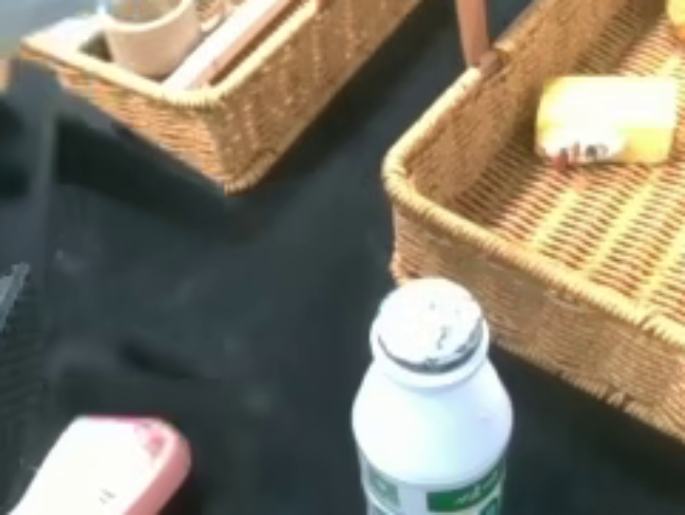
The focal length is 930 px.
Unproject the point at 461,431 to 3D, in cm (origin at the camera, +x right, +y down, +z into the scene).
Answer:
(3.6, 5.3, 27.7)

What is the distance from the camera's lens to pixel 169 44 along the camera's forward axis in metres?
0.540

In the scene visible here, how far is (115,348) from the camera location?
0.446 metres

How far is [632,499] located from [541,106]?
7.93 inches

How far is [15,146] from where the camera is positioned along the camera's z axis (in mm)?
259

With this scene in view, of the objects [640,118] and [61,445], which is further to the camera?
[640,118]

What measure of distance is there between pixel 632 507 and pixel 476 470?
0.377 feet

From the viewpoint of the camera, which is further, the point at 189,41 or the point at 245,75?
the point at 189,41

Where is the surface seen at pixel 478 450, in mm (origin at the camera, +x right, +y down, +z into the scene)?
(42, 60, 283)

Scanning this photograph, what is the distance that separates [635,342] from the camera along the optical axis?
0.360 m

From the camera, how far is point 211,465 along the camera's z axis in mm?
400

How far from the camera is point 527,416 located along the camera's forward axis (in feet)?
1.307

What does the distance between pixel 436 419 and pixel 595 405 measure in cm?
14.9

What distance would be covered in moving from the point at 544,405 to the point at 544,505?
4.7cm

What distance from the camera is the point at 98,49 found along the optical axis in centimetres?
56.3

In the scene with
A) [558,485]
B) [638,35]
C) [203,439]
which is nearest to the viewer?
[558,485]

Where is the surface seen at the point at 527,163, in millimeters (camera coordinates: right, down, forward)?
(94, -47, 484)

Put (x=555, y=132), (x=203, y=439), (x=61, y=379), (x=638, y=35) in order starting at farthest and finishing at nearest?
(x=638, y=35), (x=555, y=132), (x=61, y=379), (x=203, y=439)

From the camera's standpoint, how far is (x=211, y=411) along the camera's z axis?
1.369ft

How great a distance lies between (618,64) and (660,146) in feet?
0.251

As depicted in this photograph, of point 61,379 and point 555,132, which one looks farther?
point 555,132

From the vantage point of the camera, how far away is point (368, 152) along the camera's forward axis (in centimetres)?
51.0

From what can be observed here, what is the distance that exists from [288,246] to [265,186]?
4.5cm
